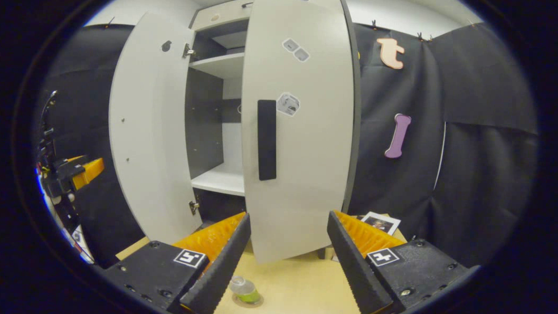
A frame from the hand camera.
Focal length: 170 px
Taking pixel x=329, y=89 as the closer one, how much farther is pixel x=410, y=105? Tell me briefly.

Pixel x=410, y=105 is more remote from the camera than pixel x=329, y=89 by 400 mm.

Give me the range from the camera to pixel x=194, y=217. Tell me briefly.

The distance between the lens and pixel x=194, y=217 is 534 mm.

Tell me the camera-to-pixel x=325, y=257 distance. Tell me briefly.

The range from the camera to pixel x=325, y=257 is 547 mm.

